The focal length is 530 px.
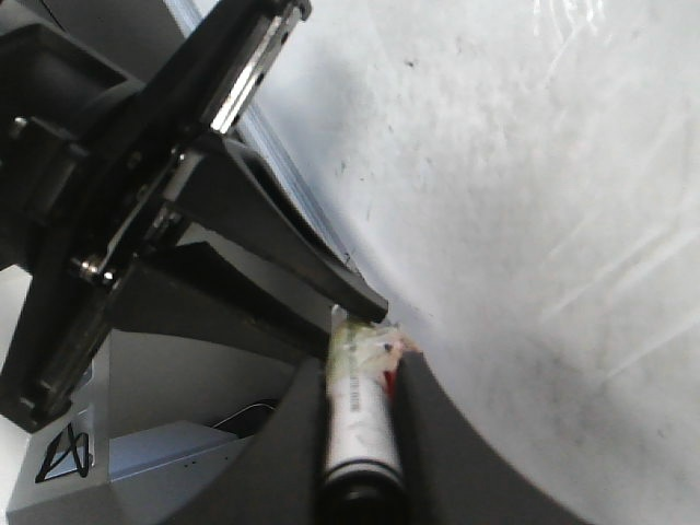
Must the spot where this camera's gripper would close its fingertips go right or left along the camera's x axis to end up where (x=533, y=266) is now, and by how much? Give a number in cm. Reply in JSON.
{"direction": "right", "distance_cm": 6.1}

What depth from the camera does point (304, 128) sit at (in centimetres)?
27.1

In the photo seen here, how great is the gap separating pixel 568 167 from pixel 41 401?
184mm

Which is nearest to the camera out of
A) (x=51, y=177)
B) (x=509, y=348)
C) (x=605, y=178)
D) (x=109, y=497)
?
(x=51, y=177)

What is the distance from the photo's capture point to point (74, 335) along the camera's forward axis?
16.5 cm

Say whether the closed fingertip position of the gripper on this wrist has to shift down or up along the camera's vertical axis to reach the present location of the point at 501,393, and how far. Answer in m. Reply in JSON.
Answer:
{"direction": "down", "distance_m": 0.021}

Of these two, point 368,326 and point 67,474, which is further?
point 67,474

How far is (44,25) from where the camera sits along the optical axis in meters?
0.156

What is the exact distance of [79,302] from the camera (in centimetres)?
15.9

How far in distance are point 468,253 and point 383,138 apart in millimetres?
64

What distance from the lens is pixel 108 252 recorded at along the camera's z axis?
15.0 cm

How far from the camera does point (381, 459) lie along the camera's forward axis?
77 millimetres

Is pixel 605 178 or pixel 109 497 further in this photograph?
pixel 109 497

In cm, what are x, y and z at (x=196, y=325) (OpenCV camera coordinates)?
(-4.5, 2.1, 15.3)

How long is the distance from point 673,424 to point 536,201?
0.079 meters

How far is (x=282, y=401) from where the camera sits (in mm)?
92

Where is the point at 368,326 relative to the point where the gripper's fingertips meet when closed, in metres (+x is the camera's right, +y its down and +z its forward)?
(0.003, -0.011, 0.030)

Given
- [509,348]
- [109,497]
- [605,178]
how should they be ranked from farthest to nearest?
[109,497]
[509,348]
[605,178]

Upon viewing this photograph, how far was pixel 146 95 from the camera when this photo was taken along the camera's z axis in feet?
0.477

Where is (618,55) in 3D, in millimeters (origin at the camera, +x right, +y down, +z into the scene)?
(78, -58, 160)

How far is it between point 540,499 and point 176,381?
1221 millimetres

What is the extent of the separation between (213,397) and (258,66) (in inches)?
43.19

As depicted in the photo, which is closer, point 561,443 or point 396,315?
point 561,443

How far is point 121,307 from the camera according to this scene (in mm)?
151

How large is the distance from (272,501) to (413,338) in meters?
0.168

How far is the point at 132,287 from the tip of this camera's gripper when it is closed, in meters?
0.074

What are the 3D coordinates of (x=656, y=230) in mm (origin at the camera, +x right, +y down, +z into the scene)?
(88, -6, 157)
